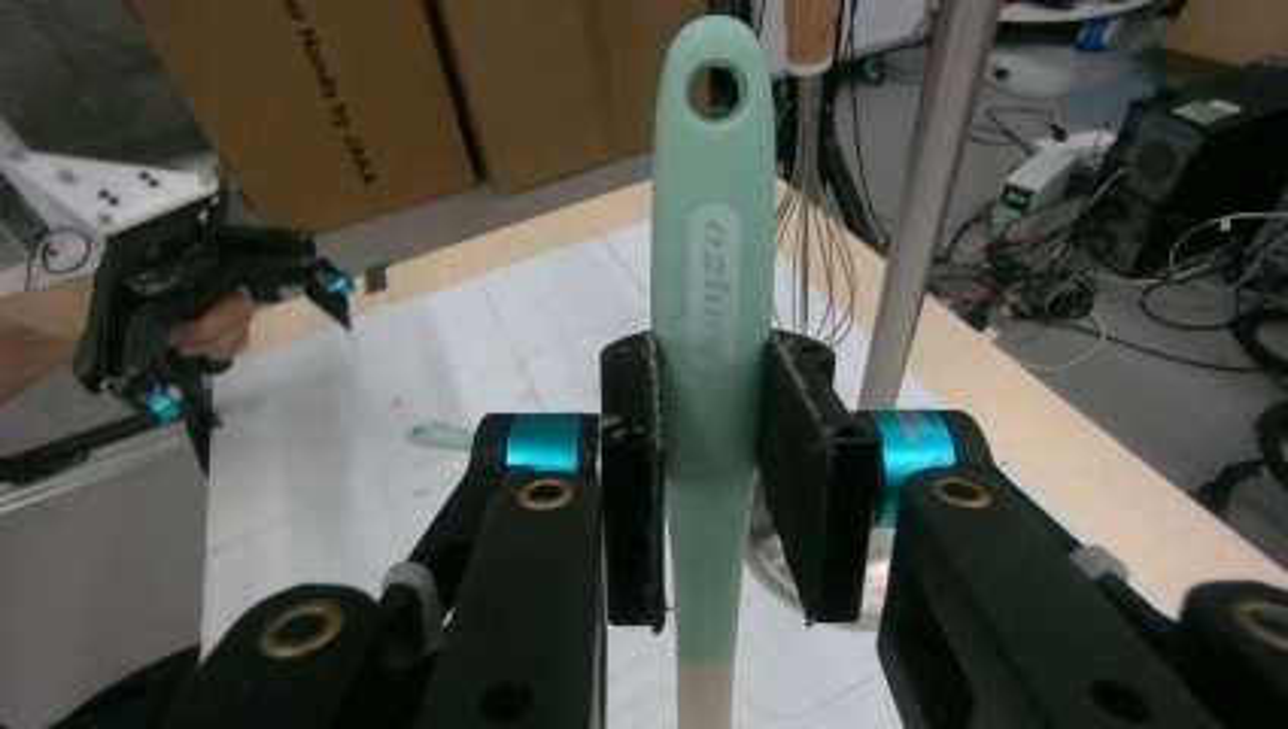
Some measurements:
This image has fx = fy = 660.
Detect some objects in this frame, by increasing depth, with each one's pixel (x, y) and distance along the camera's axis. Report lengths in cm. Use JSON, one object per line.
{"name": "black electronic device", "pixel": [1183, 159], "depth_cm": 127.3}
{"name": "white power adapter", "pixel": [1034, 186], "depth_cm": 150.5}
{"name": "cardboard box", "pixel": [326, 113], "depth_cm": 173.0}
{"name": "cardboard box", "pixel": [551, 89], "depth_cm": 184.2}

